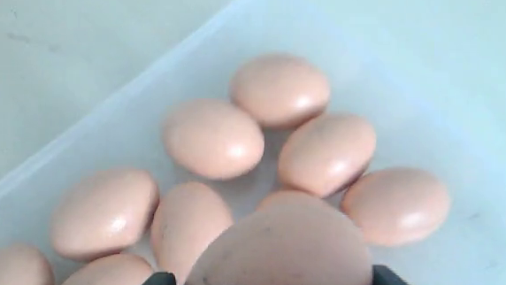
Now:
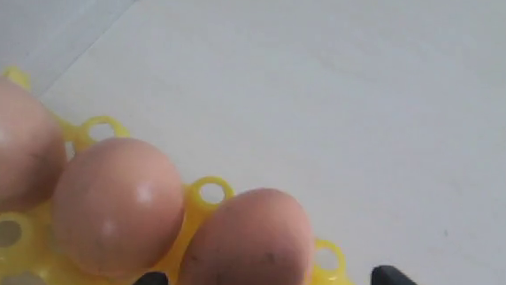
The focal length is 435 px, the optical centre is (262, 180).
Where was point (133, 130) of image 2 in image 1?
out of view
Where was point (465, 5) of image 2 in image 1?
out of view
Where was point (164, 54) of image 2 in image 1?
out of view
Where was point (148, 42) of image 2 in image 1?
out of view
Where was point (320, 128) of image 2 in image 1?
out of view
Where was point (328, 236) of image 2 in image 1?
out of view
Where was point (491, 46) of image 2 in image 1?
out of view
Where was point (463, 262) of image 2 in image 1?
out of view
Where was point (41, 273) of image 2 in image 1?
out of view
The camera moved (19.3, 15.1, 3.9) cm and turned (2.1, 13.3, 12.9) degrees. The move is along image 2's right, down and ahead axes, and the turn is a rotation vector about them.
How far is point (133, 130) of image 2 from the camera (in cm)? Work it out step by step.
Same point in image 1: out of view, so can't triangulate
Depth by eye ≈ 21.5 cm
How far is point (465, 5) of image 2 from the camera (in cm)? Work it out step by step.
Same point in image 1: out of view, so can't triangulate
Depth by eye ≈ 30.2 cm
